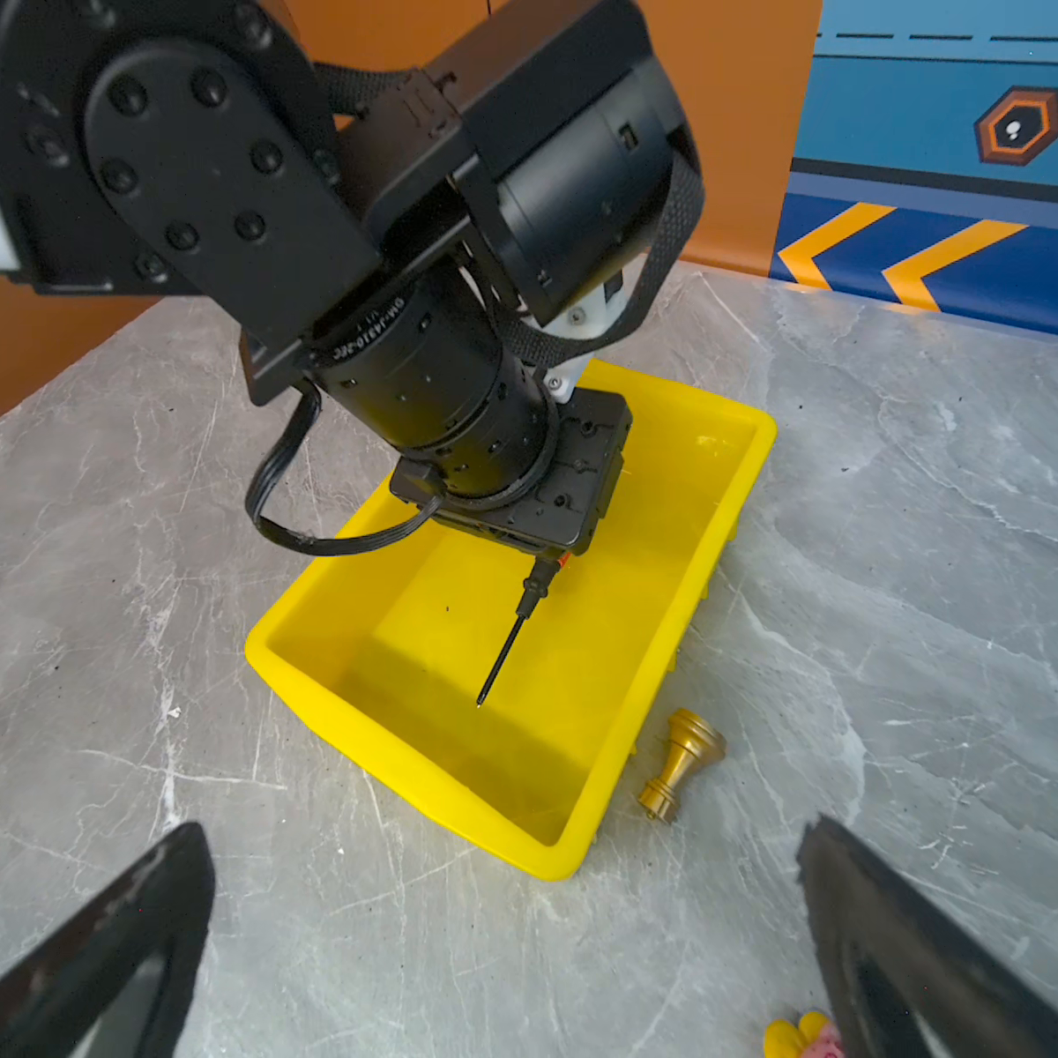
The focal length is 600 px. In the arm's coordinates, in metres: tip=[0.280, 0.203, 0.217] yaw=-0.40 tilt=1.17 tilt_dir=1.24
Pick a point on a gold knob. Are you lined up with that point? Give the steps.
Gold knob: pixel (693, 740)
Where the gripper would land, going straight down: (577, 965)
Error right in the image ≈ 0.062 m
Error up in the image ≈ 0.077 m
Image right, in the arm's axes = (cos(yaw), sin(yaw)) = (cos(-0.40), sin(-0.40)) = (0.921, -0.389)
Image up, in the arm's axes = (-sin(yaw), cos(yaw)) = (0.389, 0.921)
Move = error right × image right + error up × image up = 0.062 × (0.921, -0.389) + 0.077 × (0.389, 0.921) = (0.087, 0.047) m
Goal = tip + move = (0.280, 0.203) + (0.087, 0.047) = (0.367, 0.250) m
Length of the move = √(0.087² + 0.047²) = 0.099 m
Lined up (within 0.02 m)? 0.099 ≥ 0.02, so no
